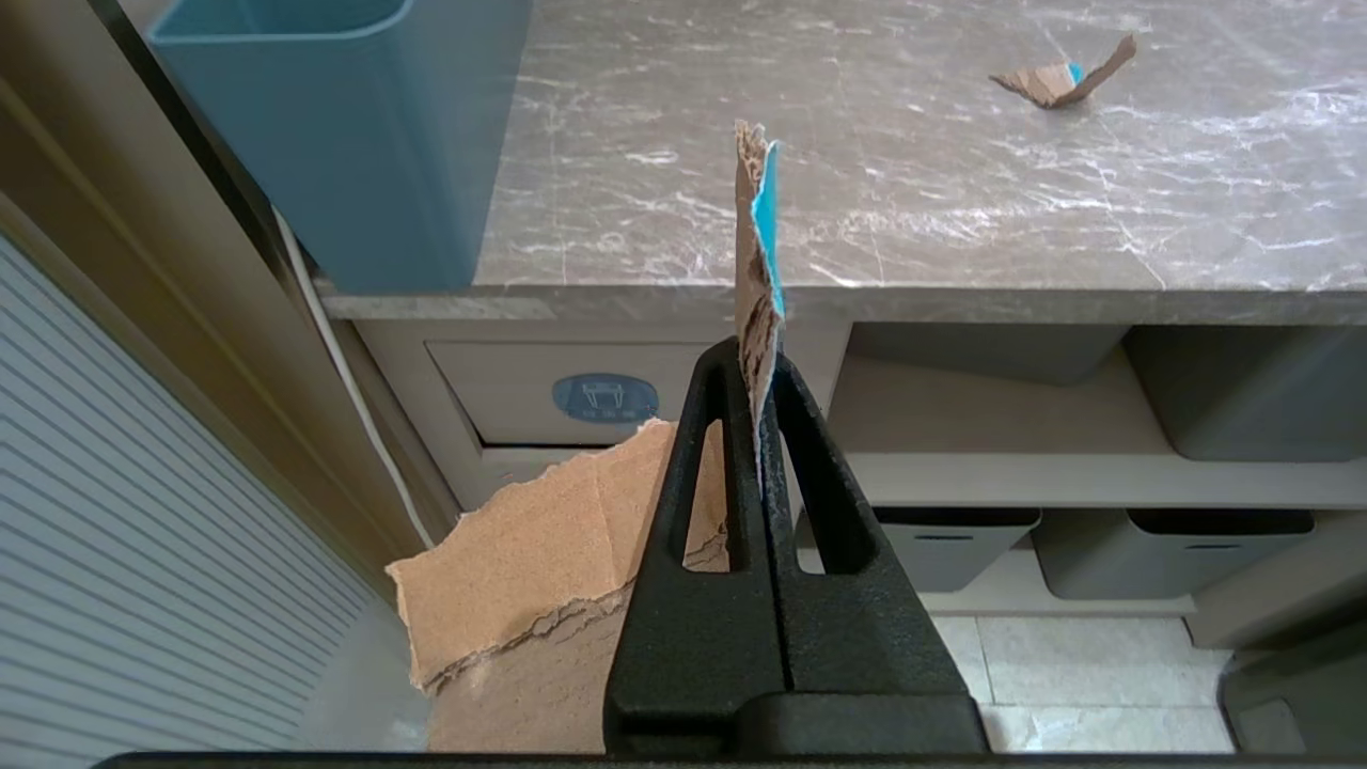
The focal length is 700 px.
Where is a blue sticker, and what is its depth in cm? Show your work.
Position in the image: (605, 398)
Endpoints: (552, 398), (657, 398)
Span in the image = 657 - 552 = 105 px
Actual span ~ 10.0 cm
Distance = focal length * actual span / span in the image = 700 * 10.0 / 105 = 66.7 cm
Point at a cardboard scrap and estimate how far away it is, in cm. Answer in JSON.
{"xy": [1051, 83], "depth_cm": 61.8}
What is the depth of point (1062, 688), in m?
1.145
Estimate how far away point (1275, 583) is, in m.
1.017
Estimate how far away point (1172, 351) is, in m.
0.879
